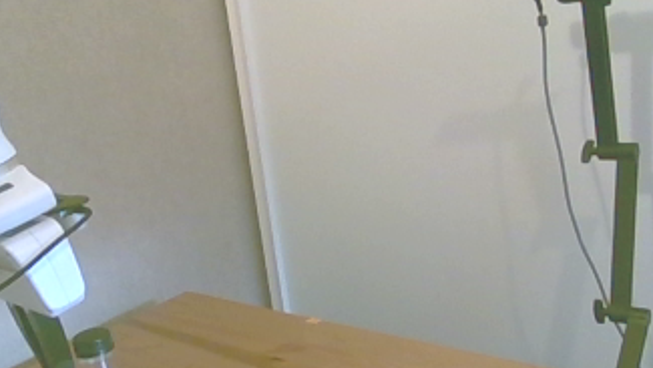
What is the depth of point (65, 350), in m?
0.74
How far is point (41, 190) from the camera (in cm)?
65.5
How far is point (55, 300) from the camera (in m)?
0.65
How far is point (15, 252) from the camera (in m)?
0.63
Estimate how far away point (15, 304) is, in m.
0.74
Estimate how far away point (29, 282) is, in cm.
63.9
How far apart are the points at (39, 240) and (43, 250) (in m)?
0.009
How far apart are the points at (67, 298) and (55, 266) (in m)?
0.03
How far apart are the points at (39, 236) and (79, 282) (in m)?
0.05
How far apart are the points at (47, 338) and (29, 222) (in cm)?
12.9
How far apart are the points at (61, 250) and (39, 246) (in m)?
0.02
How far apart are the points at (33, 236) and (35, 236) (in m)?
0.002
